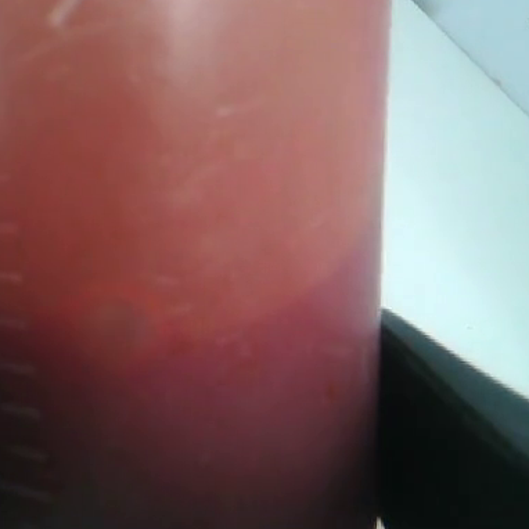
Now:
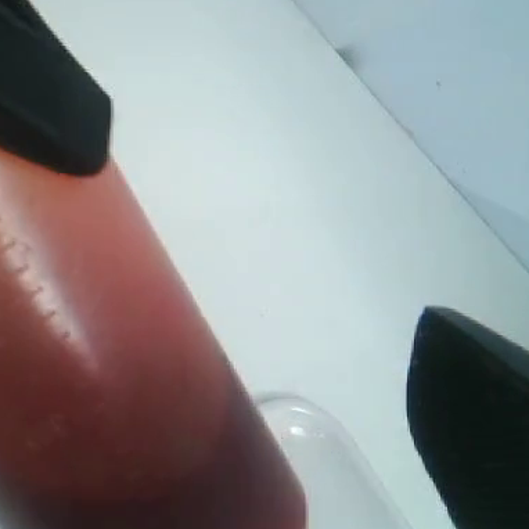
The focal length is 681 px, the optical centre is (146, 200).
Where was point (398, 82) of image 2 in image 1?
[486, 25]
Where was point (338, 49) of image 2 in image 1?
out of view
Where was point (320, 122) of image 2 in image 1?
[397, 73]
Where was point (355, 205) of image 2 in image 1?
[441, 161]
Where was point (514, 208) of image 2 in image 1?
out of view
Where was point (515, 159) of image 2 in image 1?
out of view
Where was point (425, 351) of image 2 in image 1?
on the gripper
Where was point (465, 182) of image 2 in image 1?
out of view
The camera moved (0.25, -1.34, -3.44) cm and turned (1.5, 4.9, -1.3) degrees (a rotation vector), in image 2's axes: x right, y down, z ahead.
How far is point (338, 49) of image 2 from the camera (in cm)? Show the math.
Match in image 1: out of view, so can't triangulate
Estimated depth ≈ 66.9 cm
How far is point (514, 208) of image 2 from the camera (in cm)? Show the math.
Match in image 1: out of view, so can't triangulate
Estimated depth ≈ 48.2 cm
